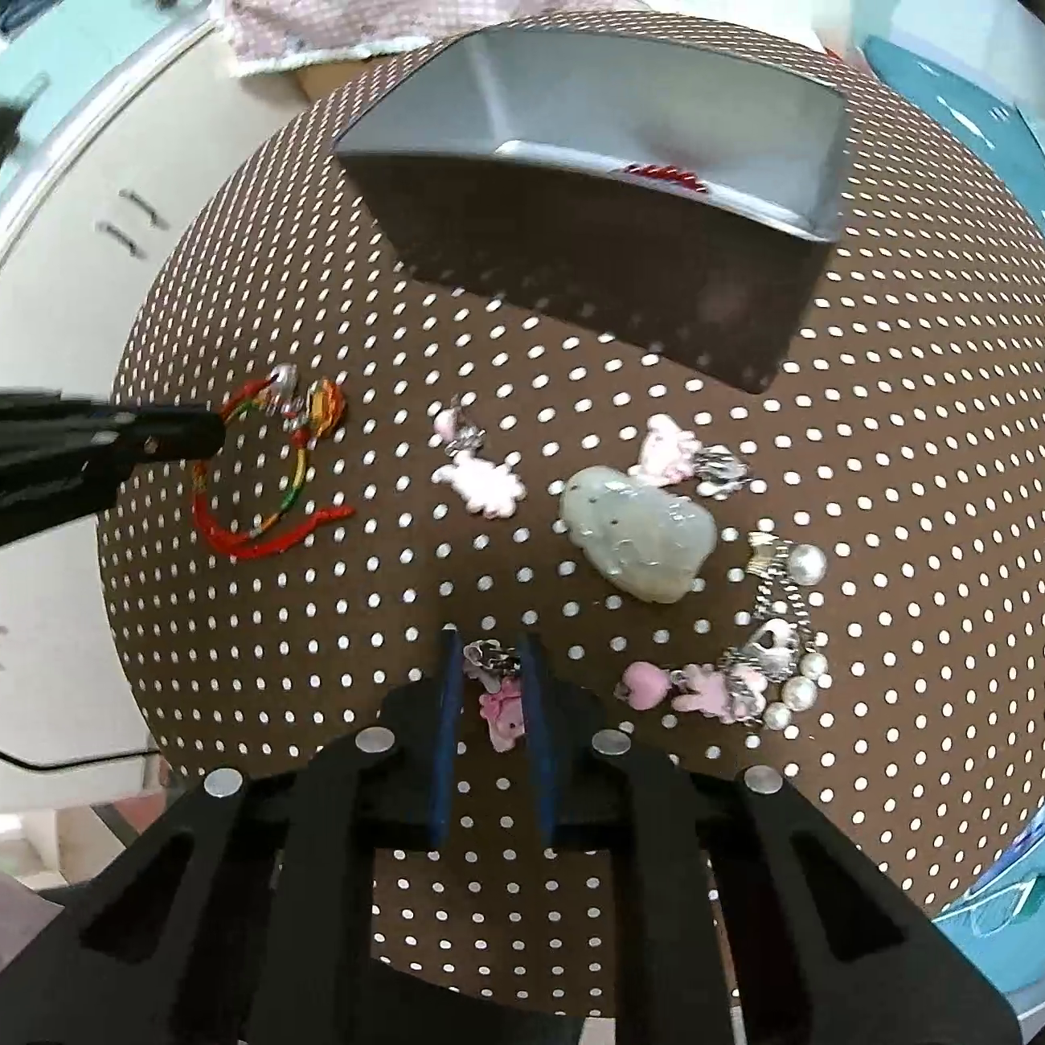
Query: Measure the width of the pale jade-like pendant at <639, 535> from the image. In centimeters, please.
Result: 2.8
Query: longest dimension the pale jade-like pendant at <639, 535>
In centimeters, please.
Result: 4.2
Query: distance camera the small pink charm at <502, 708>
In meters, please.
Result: 0.127
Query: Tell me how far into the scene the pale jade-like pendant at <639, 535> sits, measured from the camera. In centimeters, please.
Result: 12.2
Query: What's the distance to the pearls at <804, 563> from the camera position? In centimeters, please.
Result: 11.6
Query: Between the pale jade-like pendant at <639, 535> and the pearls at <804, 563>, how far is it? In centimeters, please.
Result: 4.9
